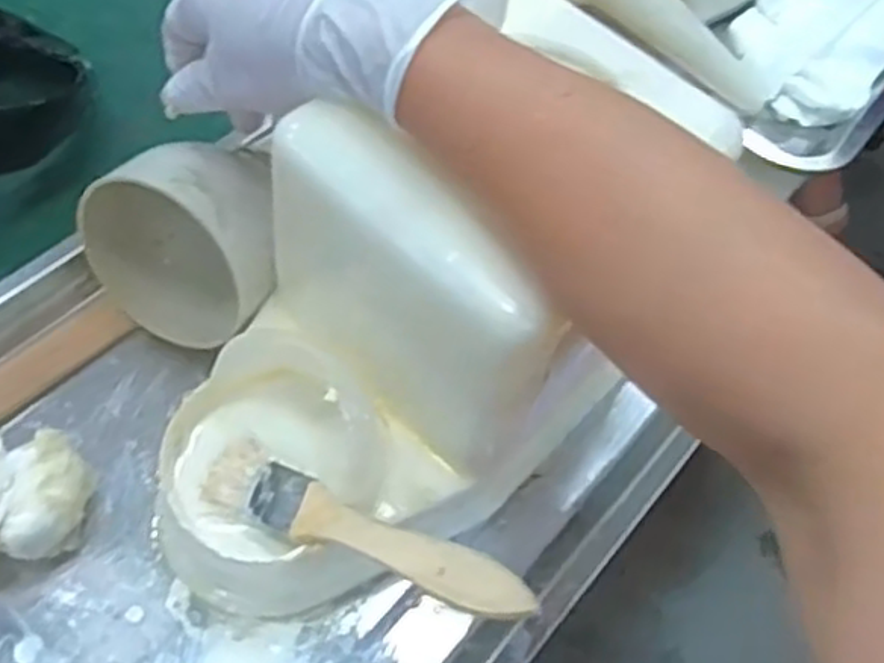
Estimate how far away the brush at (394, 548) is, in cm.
33.2
